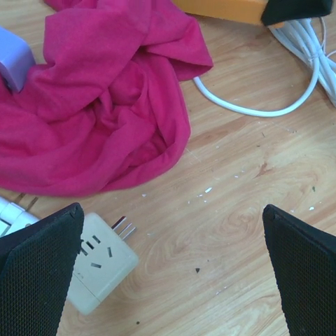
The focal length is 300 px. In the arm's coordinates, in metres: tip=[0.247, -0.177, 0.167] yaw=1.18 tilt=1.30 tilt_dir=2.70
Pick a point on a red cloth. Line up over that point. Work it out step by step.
Red cloth: at (80, 104)
Going straight down, the gripper lands at: (139, 254)
Error right in the picture ≈ -0.069 m
Error up in the picture ≈ 0.128 m
Picture right, in the arm's axes = (cos(yaw), sin(yaw)) = (cos(1.18), sin(1.18)) = (0.381, 0.925)
Picture up, in the arm's axes = (-sin(yaw), cos(yaw)) = (-0.925, 0.381)
Move = error right × picture right + error up × picture up = -0.069 × (0.381, 0.925) + 0.128 × (-0.925, 0.381) = (-0.145, -0.015) m
Target = tip + move = (0.247, -0.177) + (-0.145, -0.015) = (0.102, -0.192) m
Length of the move = √((-0.145)² + (-0.015)²) = 0.146 m
Lined up before moving (within 0.02 m)? 0.146 ≥ 0.02, so no
